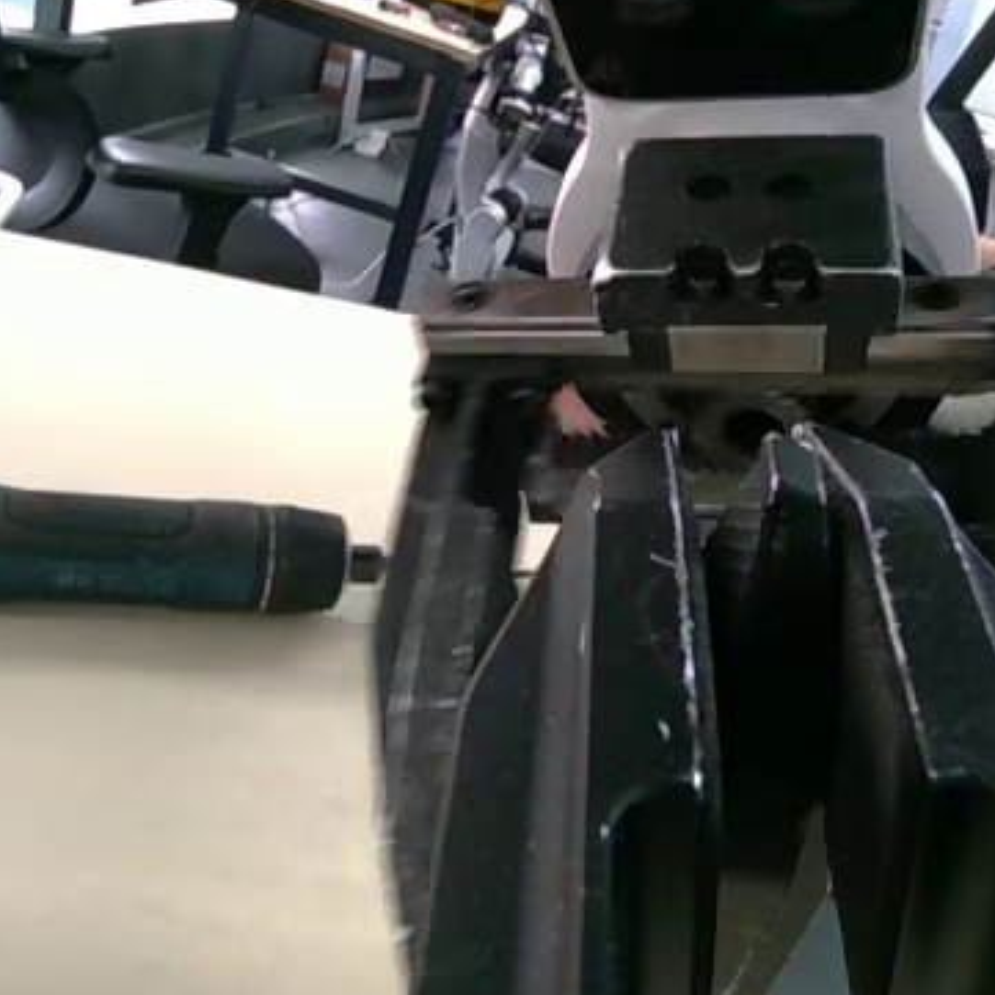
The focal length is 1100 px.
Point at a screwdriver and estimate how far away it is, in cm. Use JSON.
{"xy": [45, 544], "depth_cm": 34.9}
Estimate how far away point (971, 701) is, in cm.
6.1
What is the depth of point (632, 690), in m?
0.061
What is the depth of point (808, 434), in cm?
8.9
